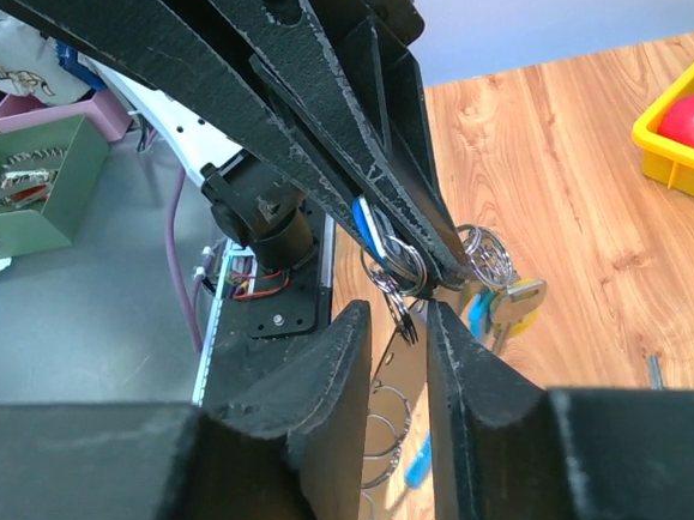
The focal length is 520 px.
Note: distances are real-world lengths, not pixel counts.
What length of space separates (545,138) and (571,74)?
11.8 centimetres

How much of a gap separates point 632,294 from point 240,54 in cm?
41.6

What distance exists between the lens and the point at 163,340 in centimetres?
55.0

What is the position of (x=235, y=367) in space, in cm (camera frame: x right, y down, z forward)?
(-10.4, 10.2, 50.2)

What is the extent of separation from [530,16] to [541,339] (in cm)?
44.0

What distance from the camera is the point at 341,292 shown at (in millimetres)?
523

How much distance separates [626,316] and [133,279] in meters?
0.52

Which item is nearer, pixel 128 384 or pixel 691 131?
pixel 691 131

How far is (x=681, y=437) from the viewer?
3.1 cm

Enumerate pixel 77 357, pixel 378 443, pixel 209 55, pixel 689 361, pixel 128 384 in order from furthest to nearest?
pixel 77 357
pixel 128 384
pixel 689 361
pixel 378 443
pixel 209 55

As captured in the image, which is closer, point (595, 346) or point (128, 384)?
point (595, 346)

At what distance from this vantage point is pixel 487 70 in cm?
70.0

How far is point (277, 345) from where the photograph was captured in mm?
503

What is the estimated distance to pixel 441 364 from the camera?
96mm

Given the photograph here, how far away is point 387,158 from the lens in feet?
0.43

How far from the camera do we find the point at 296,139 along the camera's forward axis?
0.13 meters

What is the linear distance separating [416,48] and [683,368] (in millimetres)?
509

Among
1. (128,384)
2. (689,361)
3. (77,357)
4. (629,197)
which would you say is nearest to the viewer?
(689,361)

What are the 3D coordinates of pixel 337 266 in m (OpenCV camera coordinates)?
(-0.009, 0.007, 0.544)

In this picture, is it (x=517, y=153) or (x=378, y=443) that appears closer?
(x=378, y=443)

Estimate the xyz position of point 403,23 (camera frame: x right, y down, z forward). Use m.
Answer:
(0.018, -0.074, 0.159)

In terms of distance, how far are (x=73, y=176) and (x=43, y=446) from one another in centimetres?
76.2

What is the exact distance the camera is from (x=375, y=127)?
13.8 cm
